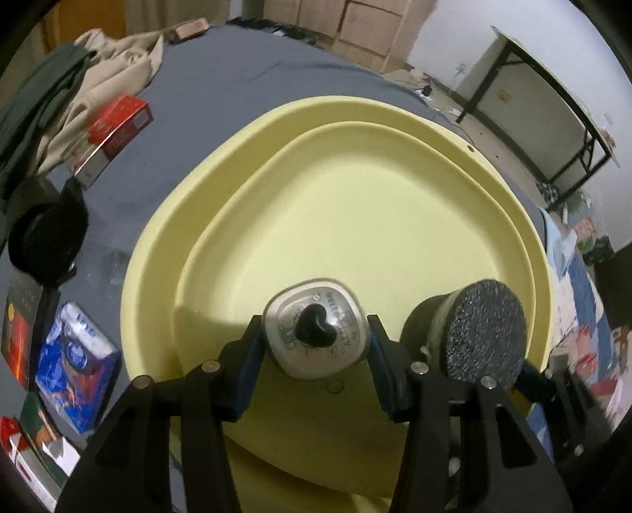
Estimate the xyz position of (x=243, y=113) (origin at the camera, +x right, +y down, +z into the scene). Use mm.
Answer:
(-61, -131, 183)

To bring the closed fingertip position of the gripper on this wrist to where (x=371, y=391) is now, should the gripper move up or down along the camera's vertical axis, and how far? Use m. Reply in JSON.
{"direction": "down", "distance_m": 0.037}

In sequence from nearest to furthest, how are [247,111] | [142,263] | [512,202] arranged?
1. [142,263]
2. [512,202]
3. [247,111]

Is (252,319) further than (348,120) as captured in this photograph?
No

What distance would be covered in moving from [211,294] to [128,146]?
6.68 inches

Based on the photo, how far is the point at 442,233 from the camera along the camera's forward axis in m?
0.15

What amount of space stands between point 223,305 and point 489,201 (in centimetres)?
19.5

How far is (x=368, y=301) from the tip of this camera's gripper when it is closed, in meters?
0.03

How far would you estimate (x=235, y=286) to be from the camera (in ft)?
0.42

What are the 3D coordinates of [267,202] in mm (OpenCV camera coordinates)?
(-26, -34, 140)

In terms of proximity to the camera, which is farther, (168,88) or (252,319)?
(168,88)

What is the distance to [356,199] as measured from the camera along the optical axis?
6.06 inches

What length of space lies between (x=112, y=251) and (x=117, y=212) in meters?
0.03

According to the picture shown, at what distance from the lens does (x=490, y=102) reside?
1.03 metres

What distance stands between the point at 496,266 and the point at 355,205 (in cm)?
12.2

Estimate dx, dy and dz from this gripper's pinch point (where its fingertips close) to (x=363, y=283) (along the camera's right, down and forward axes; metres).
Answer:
(0.029, -0.021, 0.007)

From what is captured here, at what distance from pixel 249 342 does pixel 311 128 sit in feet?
0.43

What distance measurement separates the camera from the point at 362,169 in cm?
16.2

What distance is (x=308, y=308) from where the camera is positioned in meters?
0.10

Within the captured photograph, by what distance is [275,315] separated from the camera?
0.332 feet

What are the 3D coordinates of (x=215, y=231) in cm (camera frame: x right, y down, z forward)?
(-5.1, -1.5, 12.1)

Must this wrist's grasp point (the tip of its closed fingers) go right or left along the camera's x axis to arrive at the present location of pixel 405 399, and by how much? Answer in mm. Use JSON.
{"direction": "right", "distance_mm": 29}

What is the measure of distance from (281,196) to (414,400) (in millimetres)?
128

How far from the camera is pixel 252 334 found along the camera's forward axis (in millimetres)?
95

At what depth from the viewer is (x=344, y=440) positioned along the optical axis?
107 mm

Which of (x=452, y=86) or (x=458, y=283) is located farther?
(x=452, y=86)

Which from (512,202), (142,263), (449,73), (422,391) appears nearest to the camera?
(422,391)
